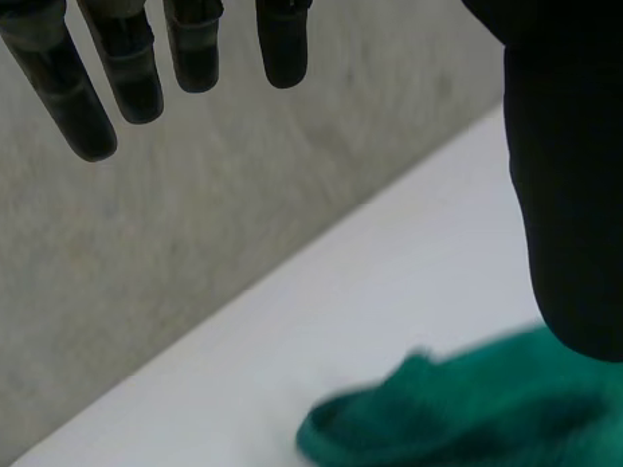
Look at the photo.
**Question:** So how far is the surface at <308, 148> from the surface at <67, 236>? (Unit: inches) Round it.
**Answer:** 12

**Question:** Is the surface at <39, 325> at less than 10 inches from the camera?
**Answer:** No

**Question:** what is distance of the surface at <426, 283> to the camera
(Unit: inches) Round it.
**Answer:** 19

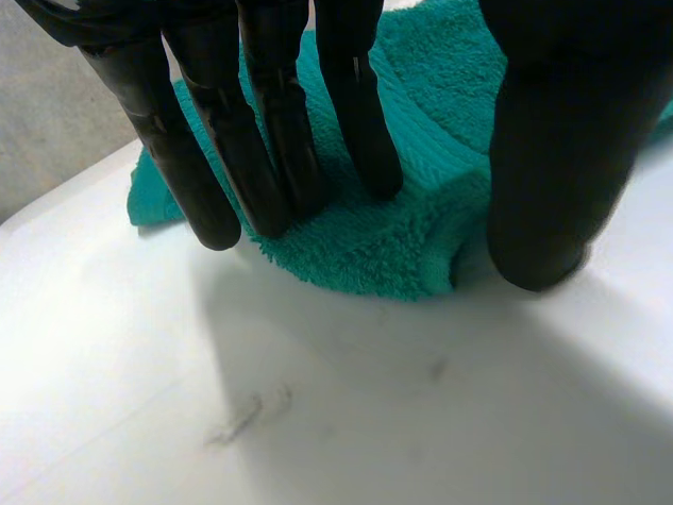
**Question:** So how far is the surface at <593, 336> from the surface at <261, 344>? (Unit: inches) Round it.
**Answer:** 4

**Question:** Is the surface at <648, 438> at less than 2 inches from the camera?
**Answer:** No

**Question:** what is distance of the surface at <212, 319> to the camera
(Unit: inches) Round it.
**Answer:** 6

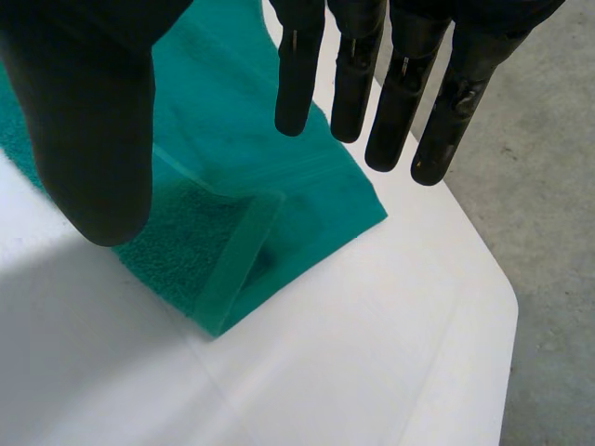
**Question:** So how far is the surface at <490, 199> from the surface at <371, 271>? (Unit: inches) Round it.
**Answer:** 14

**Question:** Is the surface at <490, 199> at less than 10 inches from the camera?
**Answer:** No

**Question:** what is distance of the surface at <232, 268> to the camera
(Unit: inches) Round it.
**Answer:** 11

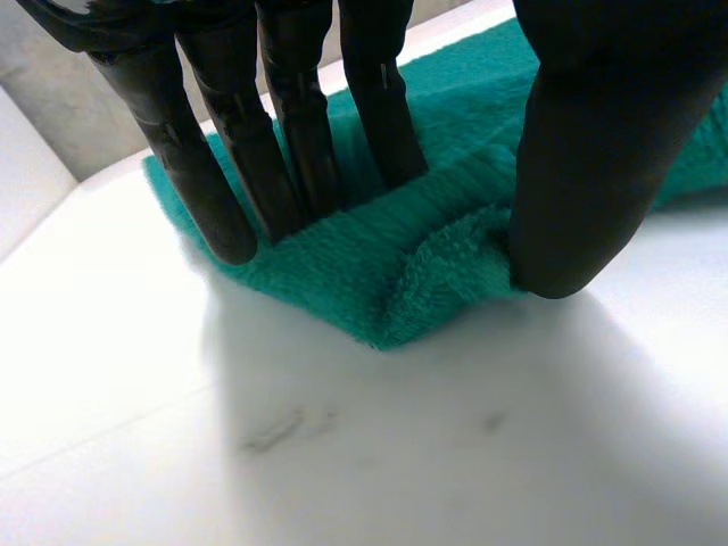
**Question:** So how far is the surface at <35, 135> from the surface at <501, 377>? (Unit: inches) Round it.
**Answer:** 26

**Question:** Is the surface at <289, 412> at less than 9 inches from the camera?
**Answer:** Yes

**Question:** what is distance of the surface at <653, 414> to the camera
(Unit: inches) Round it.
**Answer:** 3

